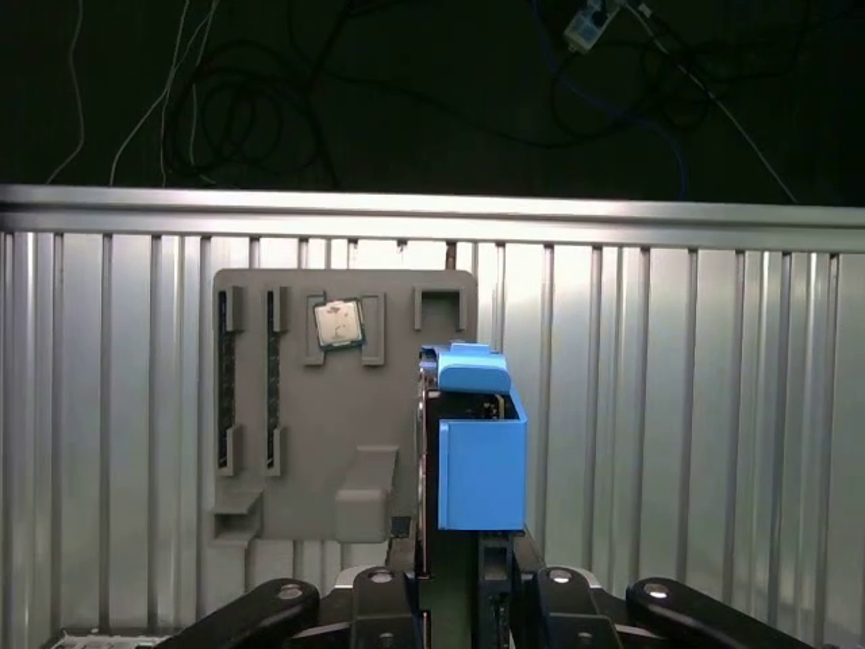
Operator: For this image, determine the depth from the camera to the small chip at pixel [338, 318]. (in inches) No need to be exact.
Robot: 16 inches from the camera.
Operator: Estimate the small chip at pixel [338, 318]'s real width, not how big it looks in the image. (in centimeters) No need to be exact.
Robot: Approximately 3 centimeters.
